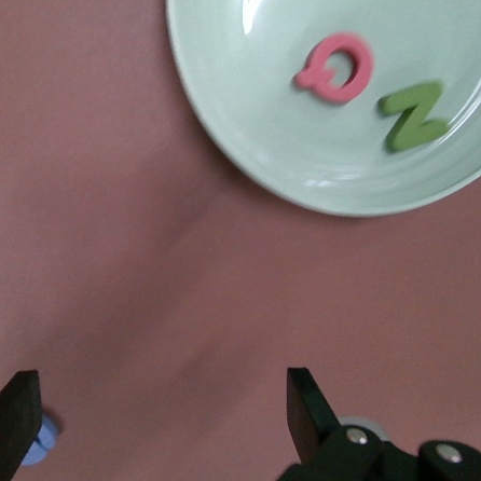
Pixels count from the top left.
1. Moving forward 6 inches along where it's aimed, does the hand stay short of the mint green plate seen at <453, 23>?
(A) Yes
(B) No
(B) No
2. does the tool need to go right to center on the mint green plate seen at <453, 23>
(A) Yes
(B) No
(A) Yes
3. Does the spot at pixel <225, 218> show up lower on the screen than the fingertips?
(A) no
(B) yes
(A) no
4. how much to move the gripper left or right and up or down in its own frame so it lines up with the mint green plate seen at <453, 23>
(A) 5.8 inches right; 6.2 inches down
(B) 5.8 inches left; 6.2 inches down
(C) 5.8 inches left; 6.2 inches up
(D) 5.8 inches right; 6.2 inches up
(D) 5.8 inches right; 6.2 inches up
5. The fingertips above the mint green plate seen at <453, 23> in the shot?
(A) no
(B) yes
(A) no
